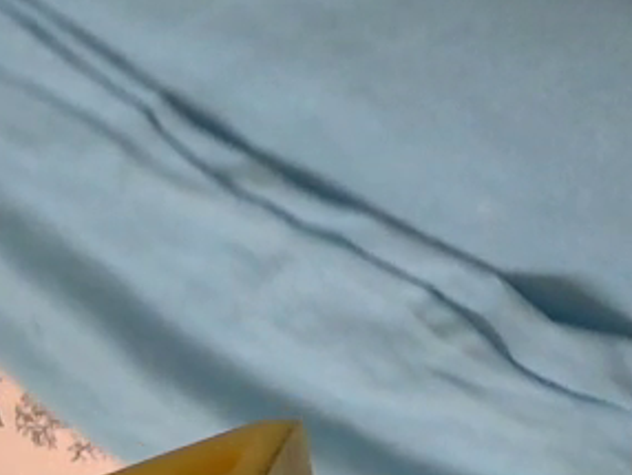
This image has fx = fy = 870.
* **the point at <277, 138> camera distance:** 21 cm
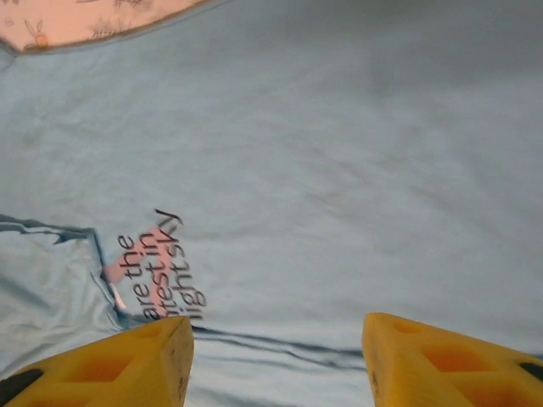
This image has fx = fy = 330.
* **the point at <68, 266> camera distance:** 28 cm
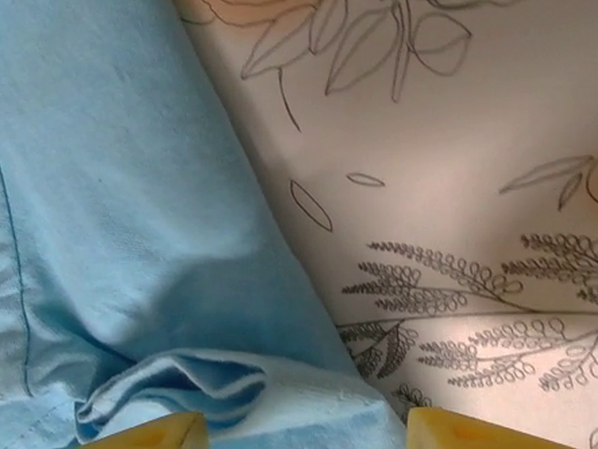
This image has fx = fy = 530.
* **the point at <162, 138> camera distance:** 11 cm
